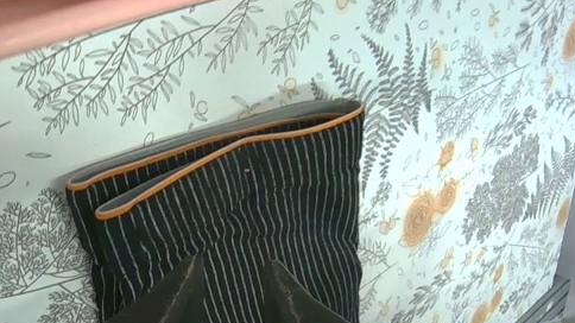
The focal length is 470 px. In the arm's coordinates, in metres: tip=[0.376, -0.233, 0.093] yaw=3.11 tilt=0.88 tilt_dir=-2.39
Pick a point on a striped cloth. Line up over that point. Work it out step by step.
Striped cloth: pixel (250, 192)
Where the gripper would land: (142, 223)
Error right in the image ≈ 0.059 m
Error up in the image ≈ 0.003 m
Image right, in the arm's axes = (cos(yaw), sin(yaw)) = (cos(3.11), sin(3.11)) = (-1.000, 0.032)
Image up, in the arm's axes = (-sin(yaw), cos(yaw)) = (-0.032, -1.000)
Move = error right × image right + error up × image up = 0.059 × (-1.000, 0.032) + 0.003 × (-0.032, -1.000) = (-0.059, -0.001) m
Goal = tip + move = (0.376, -0.233) + (-0.059, -0.001) = (0.317, -0.234) m
Distance to move = √((-0.059)² + (-0.001)²) = 0.059 m
Lined up to begin with (within 0.02 m)? 0.059 ≥ 0.02, so no
